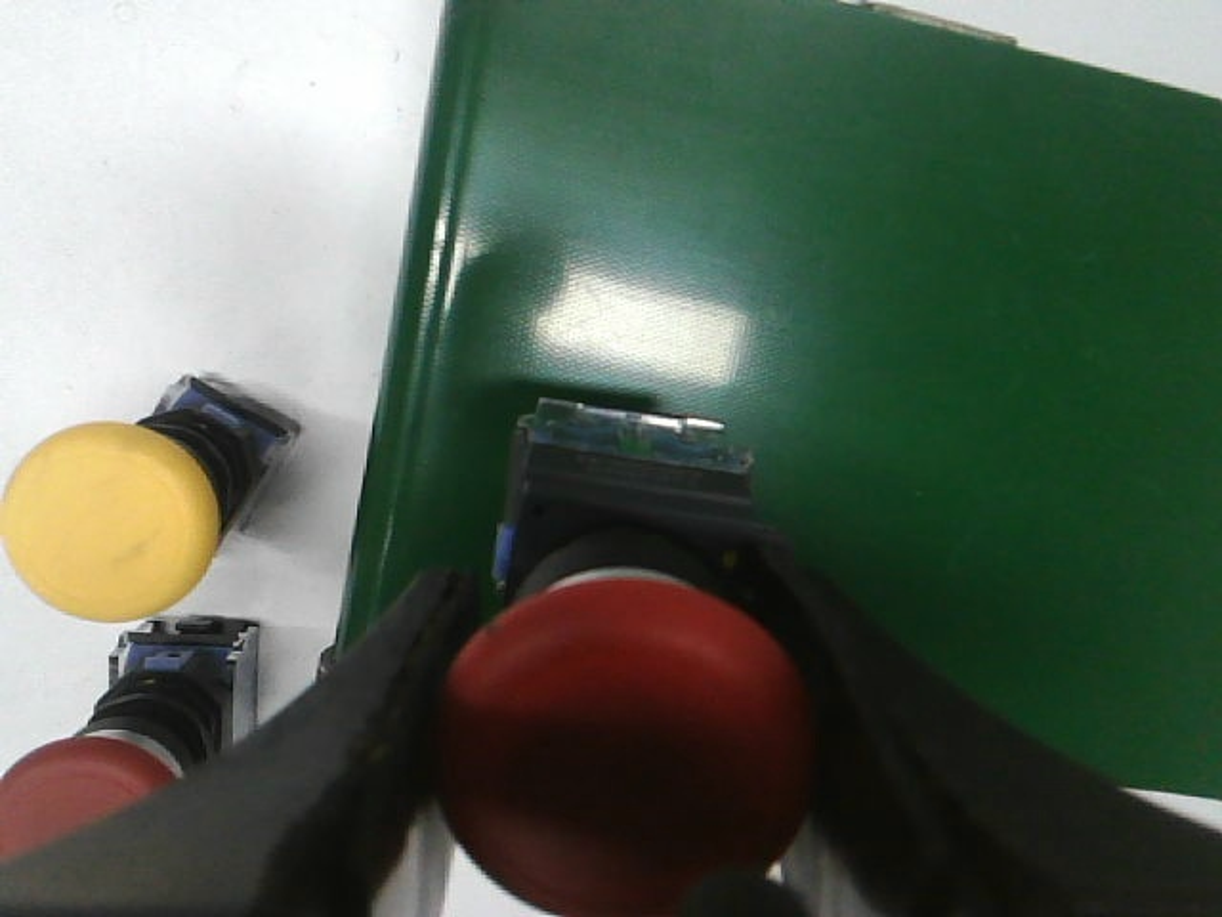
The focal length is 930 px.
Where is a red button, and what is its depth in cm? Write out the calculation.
Pixel: (623, 734)
Endpoints: (440, 746), (812, 746)
Apparent span = 812 - 440 = 372 px
True span ≈ 3.7 cm
Distance from the camera = focal length * true span / apparent span = 930 * 3.7 / 372 = 9.2 cm
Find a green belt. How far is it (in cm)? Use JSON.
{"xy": [917, 346], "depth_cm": 19.5}
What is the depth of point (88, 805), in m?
0.179
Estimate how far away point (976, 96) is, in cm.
18.9
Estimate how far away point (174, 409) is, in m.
0.216
